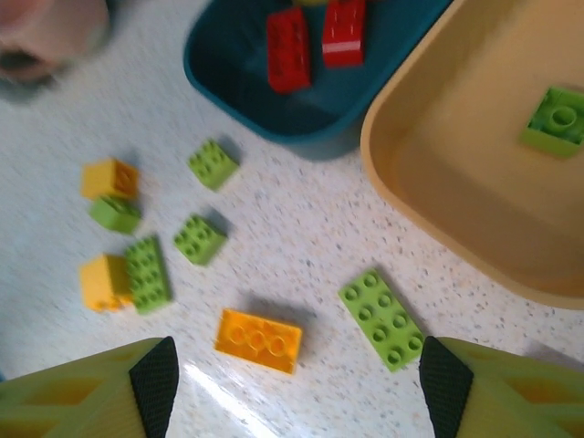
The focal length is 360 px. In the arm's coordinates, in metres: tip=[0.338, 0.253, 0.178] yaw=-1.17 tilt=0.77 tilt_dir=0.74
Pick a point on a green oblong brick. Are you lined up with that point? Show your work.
Green oblong brick: at (382, 318)
Spot straight below the gripper: (371, 330)
Error right in the picture ~ 0.008 m
Error up in the picture ~ 0.009 m
Picture right, in the arm's axes = (cos(yaw), sin(yaw)) = (cos(-1.17), sin(-1.17)) = (0.390, -0.921)
Picture up, in the arm's axes = (-sin(yaw), cos(yaw)) = (0.921, 0.390)
Move = error right * picture right + error up * picture up = 0.008 * (0.390, -0.921) + 0.009 * (0.921, 0.390) = (0.011, -0.004) m
Target = tip + move = (0.338, 0.253) + (0.011, -0.004) = (0.349, 0.249) m
Length of the move = sqrt(0.011**2 + (-0.004)**2) = 0.012 m
Lined up (within 0.02 m)? 0.012 < 0.02, so yes
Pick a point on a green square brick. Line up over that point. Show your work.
Green square brick: at (556, 119)
Spot straight below the gripper: (371, 330)
Error right in the picture ~ 0.122 m
Error up in the picture ~ 0.126 m
Picture right, in the arm's axes = (cos(yaw), sin(yaw)) = (cos(-1.17), sin(-1.17)) = (0.390, -0.921)
Picture up, in the arm's axes = (-sin(yaw), cos(yaw)) = (0.921, 0.390)
Move = error right * picture right + error up * picture up = 0.122 * (0.390, -0.921) + 0.126 * (0.921, 0.390) = (0.164, -0.063) m
Target = tip + move = (0.338, 0.253) + (0.164, -0.063) = (0.502, 0.190) m
Length of the move = sqrt(0.164**2 + (-0.063)**2) = 0.176 m
Already lined up (within 0.02 m)? 0.176 >= 0.02, so no
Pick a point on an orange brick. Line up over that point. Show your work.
Orange brick: at (257, 340)
Spot straight below the gripper: (371, 330)
Error right in the picture ~ -0.079 m
Error up in the picture ~ -0.007 m
Picture right, in the arm's axes = (cos(yaw), sin(yaw)) = (cos(-1.17), sin(-1.17)) = (0.390, -0.921)
Picture up, in the arm's axes = (-sin(yaw), cos(yaw)) = (0.921, 0.390)
Move = error right * picture right + error up * picture up = -0.079 * (0.390, -0.921) + (-0.007) * (0.921, 0.390) = (-0.037, 0.070) m
Target = tip + move = (0.338, 0.253) + (-0.037, 0.070) = (0.301, 0.323) m
Length of the move = sqrt((-0.037)**2 + 0.070**2) = 0.079 m
Already lined up (within 0.02 m)? 0.079 >= 0.02, so no
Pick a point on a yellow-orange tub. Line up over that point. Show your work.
Yellow-orange tub: at (456, 202)
Spot straight below the gripper: (371, 330)
Error right in the picture ~ 0.062 m
Error up in the picture ~ 0.085 m
Picture right, in the arm's axes = (cos(yaw), sin(yaw)) = (cos(-1.17), sin(-1.17)) = (0.390, -0.921)
Picture up, in the arm's axes = (-sin(yaw), cos(yaw)) = (0.921, 0.390)
Move = error right * picture right + error up * picture up = 0.062 * (0.390, -0.921) + 0.085 * (0.921, 0.390) = (0.102, -0.024) m
Target = tip + move = (0.338, 0.253) + (0.102, -0.024) = (0.440, 0.229) m
Length of the move = sqrt(0.102**2 + (-0.024)**2) = 0.105 m
Already lined up (within 0.02 m)? 0.105 >= 0.02, so no
